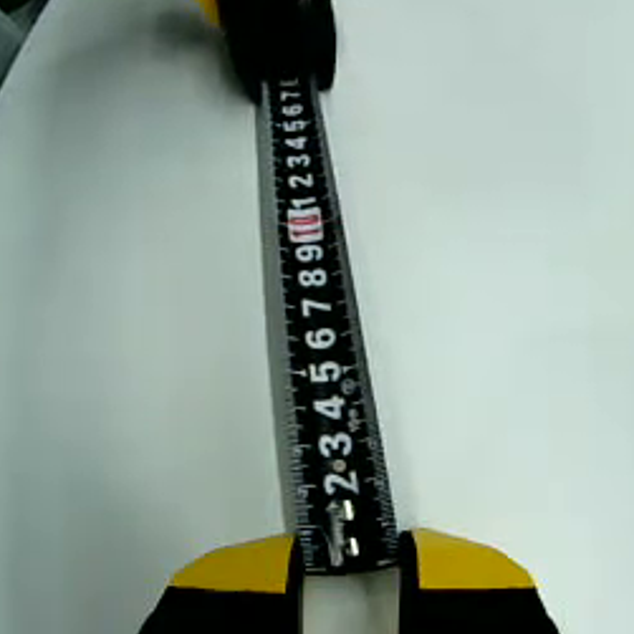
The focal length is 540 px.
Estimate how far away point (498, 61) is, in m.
0.226
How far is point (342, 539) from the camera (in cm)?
11.5
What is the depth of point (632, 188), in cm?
17.5
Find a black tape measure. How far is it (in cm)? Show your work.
Position in the image: (322, 359)
Edges: (276, 333), (358, 319)
Apparent size = √((358 − 276)² + (333 − 319)²) = 83 px
Real size ≈ 2.4 cm
Depth = focal length × real size ÷ apparent size = 540 × 2.4 ÷ 83 = 15.6 cm
